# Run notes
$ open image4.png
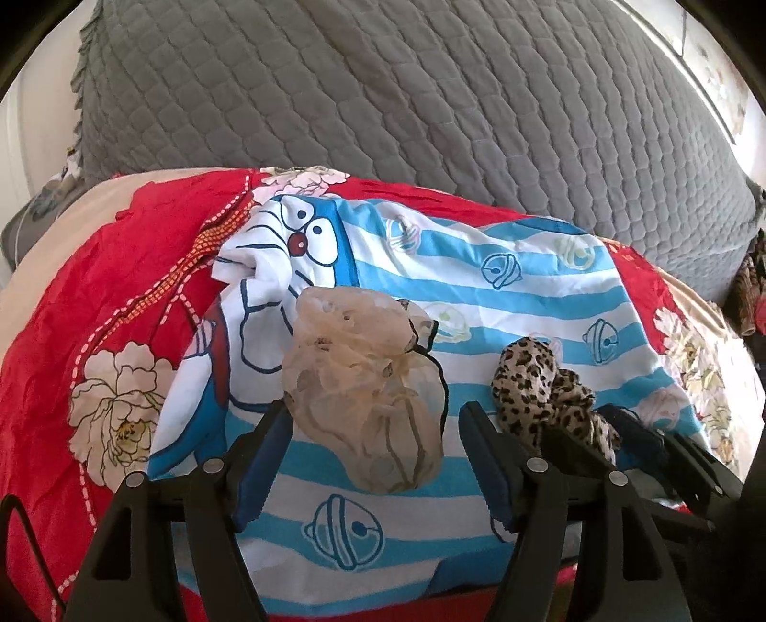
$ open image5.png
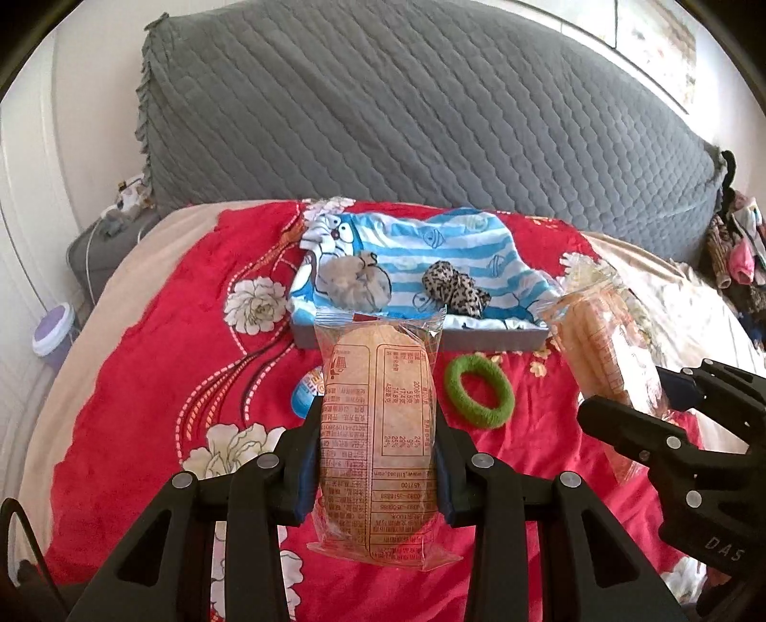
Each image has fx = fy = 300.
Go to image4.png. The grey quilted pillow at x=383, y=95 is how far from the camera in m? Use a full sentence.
The grey quilted pillow at x=383, y=95 sits 0.312 metres from the camera.

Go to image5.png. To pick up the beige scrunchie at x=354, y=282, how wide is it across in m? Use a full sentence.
The physical width of the beige scrunchie at x=354, y=282 comes out to 0.086 metres.

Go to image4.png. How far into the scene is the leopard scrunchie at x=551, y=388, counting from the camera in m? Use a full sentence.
The leopard scrunchie at x=551, y=388 has a depth from the camera of 0.151 metres.

